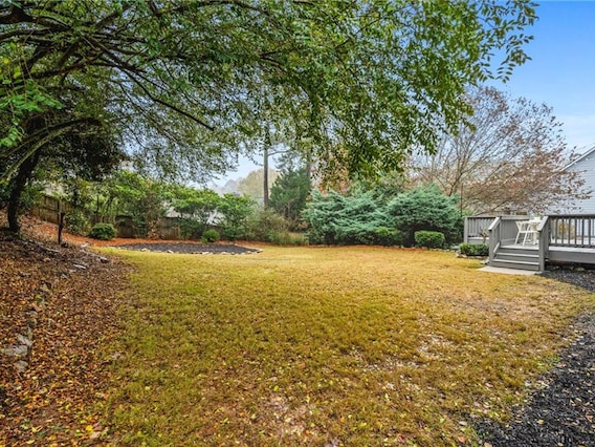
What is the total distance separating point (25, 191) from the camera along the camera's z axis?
6.29 metres

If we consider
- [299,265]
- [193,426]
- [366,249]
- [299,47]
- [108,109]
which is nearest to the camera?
[193,426]

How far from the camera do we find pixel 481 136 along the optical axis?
1253 centimetres

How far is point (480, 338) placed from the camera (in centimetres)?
328

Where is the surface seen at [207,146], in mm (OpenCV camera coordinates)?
(-1635, -1407, 5549)

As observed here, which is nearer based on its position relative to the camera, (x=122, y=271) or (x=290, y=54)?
(x=290, y=54)

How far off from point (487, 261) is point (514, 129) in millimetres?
7120

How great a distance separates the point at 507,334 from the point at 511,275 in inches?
159

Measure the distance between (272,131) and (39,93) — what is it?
336 centimetres

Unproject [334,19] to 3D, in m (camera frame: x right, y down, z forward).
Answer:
(0.29, -1.60, 2.35)

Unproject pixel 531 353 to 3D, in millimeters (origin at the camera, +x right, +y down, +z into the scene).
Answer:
(2372, 1311, 2978)

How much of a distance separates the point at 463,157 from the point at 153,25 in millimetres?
13680

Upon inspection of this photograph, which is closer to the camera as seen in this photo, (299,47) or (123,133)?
(299,47)

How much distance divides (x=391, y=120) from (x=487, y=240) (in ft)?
28.4

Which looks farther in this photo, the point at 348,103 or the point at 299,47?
the point at 348,103

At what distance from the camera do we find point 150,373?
2488 millimetres

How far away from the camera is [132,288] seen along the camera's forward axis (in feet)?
15.0

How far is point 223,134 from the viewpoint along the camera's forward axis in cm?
493

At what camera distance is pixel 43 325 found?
9.72 feet

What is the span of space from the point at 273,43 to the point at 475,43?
1813 millimetres

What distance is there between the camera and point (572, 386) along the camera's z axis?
2420 mm

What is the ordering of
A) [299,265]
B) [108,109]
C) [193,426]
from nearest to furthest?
1. [193,426]
2. [108,109]
3. [299,265]

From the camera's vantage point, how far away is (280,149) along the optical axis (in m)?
15.6
